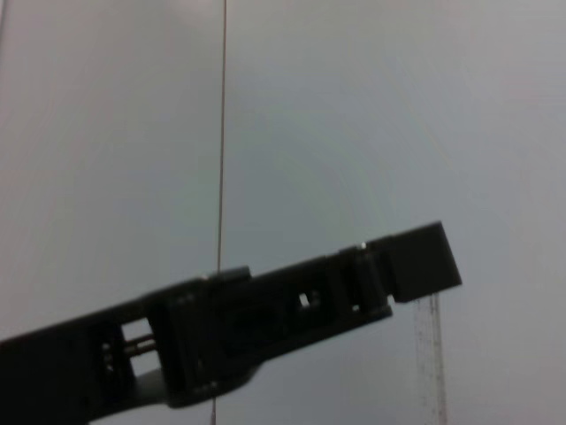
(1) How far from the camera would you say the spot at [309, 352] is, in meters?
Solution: 0.476 meters
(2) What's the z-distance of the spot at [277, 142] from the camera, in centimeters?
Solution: 54.0 centimeters
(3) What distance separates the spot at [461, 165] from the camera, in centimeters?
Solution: 45.7 centimeters
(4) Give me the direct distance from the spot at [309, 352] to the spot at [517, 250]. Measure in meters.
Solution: 0.195 meters
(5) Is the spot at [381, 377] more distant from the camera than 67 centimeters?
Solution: no
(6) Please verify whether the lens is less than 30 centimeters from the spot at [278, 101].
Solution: no
